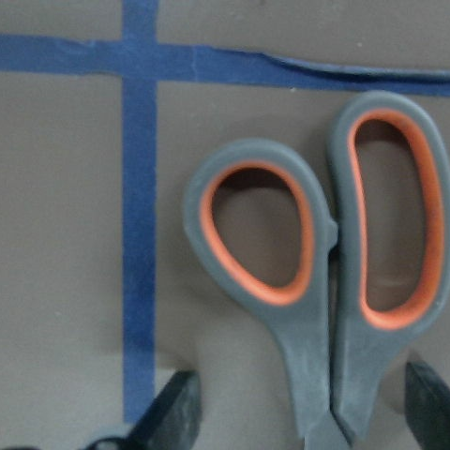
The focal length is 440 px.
The horizontal offset in the image from the tool tip to the handle at pixel column 371, row 335 is 20 millimeters to the right.
The horizontal offset in the image from the tool tip to the scissors at pixel column 332, row 405 is 9 millimeters to the right.
From the hand camera's perspective, the handle at pixel column 371, row 335 is offset from the gripper centerline by 27 millimeters up.
Seen from the camera, the handle at pixel column 371, row 335 lies at a depth of 133 millimeters.
Relative to the camera, the scissors at pixel column 332, row 405 sits at a depth of 138 millimeters.
